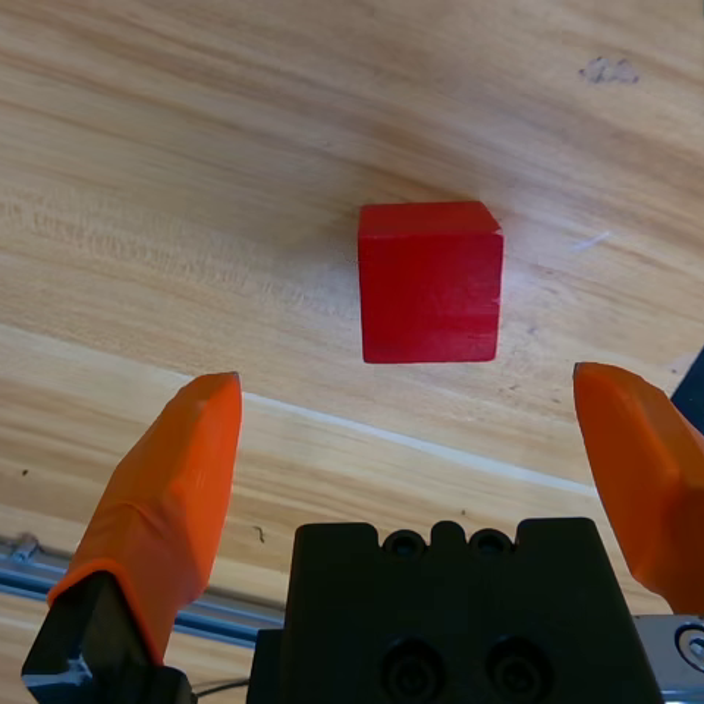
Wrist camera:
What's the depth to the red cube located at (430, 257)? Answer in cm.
15.8
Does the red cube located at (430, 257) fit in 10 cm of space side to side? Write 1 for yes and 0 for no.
1
